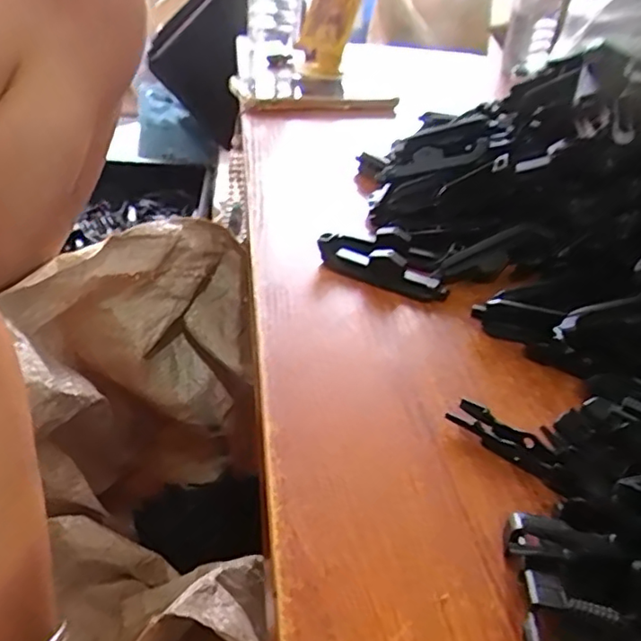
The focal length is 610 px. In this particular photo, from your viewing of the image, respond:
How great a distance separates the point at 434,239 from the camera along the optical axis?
361 millimetres

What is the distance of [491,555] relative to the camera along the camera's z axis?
19.4 centimetres

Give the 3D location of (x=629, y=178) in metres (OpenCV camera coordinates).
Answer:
(0.163, -0.075, 0.320)

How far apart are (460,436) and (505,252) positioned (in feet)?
0.47

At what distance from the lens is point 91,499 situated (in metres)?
0.37

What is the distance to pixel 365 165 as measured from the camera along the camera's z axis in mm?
463

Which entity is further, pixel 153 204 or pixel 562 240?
pixel 153 204

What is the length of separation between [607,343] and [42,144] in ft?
0.95

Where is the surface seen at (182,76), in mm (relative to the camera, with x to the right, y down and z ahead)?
(-275, -486, 1210)

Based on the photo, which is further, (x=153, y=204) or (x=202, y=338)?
(x=153, y=204)

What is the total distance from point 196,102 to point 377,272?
1003 millimetres

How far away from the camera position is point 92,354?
43.3cm

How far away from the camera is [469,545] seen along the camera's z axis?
19.7cm

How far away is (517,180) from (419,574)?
0.27m

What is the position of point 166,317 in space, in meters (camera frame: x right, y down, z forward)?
(-0.113, -0.002, 0.447)

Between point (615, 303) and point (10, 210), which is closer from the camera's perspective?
point (615, 303)

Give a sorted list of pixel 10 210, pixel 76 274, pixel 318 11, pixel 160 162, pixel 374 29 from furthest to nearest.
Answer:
pixel 374 29 > pixel 160 162 > pixel 318 11 > pixel 76 274 > pixel 10 210

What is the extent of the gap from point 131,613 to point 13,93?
0.27 m

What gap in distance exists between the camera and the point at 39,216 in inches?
12.99

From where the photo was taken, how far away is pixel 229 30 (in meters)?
1.08

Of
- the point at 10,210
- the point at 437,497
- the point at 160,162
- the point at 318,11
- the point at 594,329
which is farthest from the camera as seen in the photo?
the point at 160,162

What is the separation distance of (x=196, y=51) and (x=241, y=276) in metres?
0.84

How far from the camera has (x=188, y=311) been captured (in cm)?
45.9
